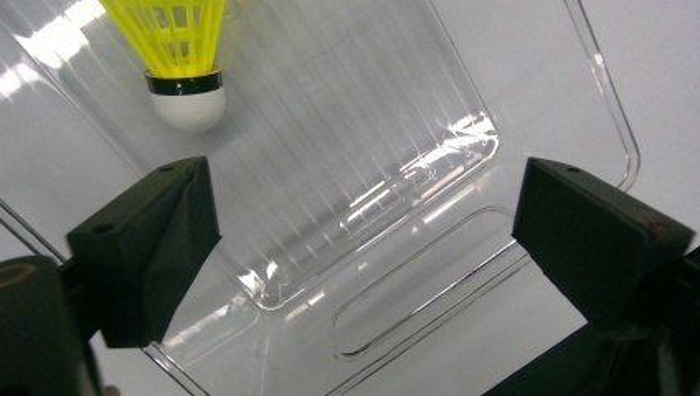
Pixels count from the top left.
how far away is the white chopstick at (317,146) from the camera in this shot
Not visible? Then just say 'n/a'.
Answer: n/a
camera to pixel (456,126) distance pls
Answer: Around 7.1 in
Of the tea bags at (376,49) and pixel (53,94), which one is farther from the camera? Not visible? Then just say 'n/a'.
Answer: n/a
